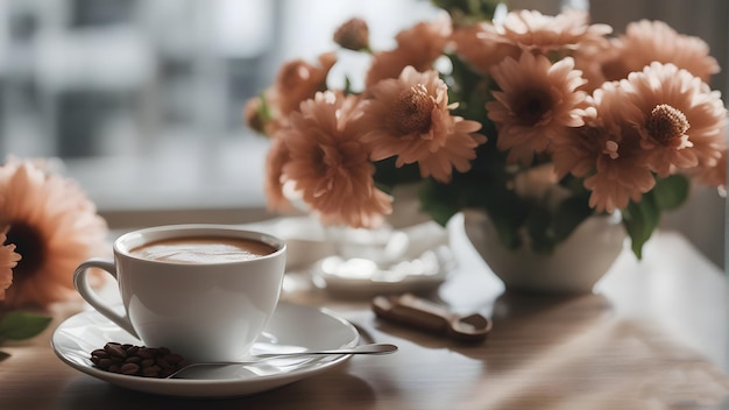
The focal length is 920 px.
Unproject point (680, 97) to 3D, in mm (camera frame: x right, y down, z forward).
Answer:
(259, -88, 755)

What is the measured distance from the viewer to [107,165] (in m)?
3.13

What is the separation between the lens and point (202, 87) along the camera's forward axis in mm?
2713

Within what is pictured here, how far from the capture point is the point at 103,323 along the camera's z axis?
78 cm

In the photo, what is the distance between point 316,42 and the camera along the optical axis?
102 inches

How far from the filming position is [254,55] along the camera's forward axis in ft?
9.78

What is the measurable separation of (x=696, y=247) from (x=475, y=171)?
89 centimetres

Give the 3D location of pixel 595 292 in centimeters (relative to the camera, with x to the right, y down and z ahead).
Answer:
(24, 9, 96)

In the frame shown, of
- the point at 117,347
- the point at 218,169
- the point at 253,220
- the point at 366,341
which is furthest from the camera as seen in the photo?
the point at 218,169

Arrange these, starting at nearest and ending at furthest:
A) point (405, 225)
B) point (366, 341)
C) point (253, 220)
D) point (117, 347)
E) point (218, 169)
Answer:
point (117, 347), point (366, 341), point (405, 225), point (253, 220), point (218, 169)

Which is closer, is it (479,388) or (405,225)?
(479,388)

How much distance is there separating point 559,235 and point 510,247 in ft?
0.17

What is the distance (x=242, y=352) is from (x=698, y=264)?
640 mm

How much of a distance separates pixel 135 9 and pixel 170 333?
2351mm

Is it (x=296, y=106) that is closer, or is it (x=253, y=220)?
(x=296, y=106)

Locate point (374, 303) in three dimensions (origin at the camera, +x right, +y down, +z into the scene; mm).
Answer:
(9, 94, 875)

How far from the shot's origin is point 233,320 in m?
0.68

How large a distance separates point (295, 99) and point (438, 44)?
0.50ft

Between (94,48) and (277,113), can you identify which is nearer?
(277,113)

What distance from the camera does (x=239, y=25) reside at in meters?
2.94

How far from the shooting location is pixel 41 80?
2.70 meters

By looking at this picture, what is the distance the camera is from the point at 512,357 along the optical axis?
77 centimetres

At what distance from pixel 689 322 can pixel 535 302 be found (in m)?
0.15
